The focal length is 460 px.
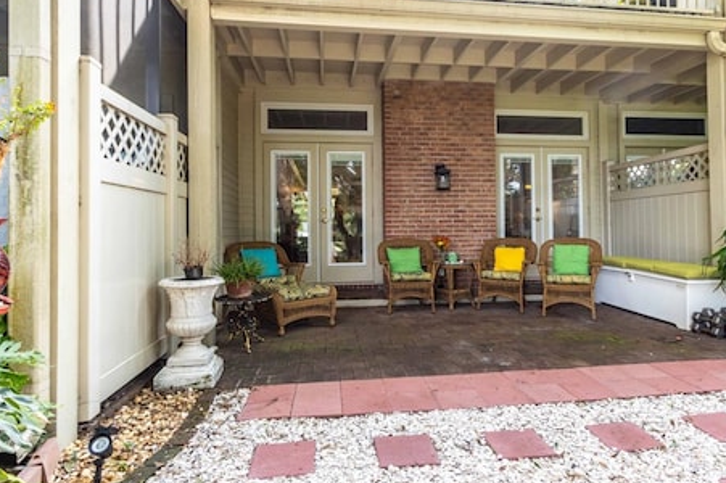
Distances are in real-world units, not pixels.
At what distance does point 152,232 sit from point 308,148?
3262mm

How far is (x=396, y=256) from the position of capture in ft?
18.0

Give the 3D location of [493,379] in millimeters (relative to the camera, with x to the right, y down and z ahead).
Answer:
(881, 914, 3050)

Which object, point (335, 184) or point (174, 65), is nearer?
point (174, 65)

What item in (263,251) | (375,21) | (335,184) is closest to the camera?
(375,21)

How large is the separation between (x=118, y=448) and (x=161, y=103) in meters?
2.35

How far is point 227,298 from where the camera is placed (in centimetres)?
394

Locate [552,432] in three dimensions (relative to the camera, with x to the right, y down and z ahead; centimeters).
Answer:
(96, 95, 226)

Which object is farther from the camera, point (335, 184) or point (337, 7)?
point (335, 184)

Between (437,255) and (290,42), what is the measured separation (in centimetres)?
300

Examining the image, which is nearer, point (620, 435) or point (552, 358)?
point (620, 435)

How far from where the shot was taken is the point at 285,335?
444cm

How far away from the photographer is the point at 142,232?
3204mm

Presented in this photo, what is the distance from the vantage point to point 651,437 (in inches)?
84.6

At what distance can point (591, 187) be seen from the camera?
253 inches

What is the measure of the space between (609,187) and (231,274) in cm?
531

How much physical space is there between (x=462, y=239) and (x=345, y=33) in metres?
2.96

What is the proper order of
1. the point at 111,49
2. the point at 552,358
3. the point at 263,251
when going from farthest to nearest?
the point at 263,251 → the point at 552,358 → the point at 111,49

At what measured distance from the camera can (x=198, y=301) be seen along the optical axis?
319 cm

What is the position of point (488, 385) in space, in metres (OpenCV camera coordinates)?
(0.82, 0.92, 2.94)

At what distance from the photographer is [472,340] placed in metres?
4.05

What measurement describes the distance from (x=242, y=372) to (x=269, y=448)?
1.21 m

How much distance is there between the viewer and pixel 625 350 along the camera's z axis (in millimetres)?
3593
